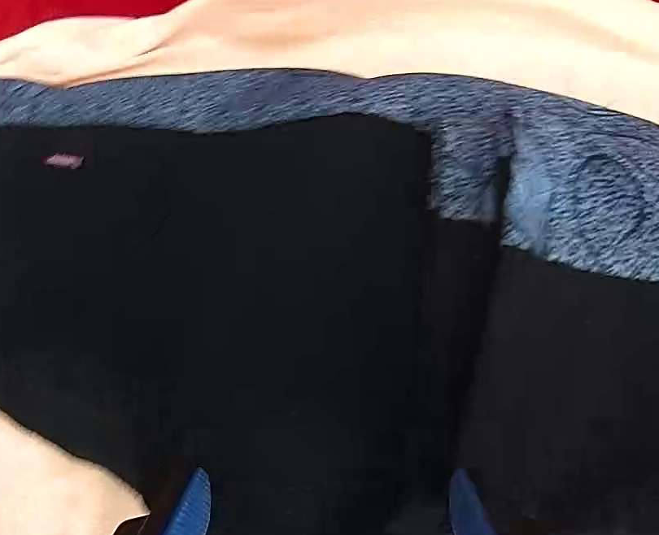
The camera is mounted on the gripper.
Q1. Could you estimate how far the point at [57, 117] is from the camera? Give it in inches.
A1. 10.0 inches.

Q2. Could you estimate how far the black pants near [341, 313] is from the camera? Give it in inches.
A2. 7.2 inches.

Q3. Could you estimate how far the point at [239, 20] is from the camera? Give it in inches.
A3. 10.5 inches.

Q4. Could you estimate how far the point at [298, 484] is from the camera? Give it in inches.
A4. 6.4 inches.

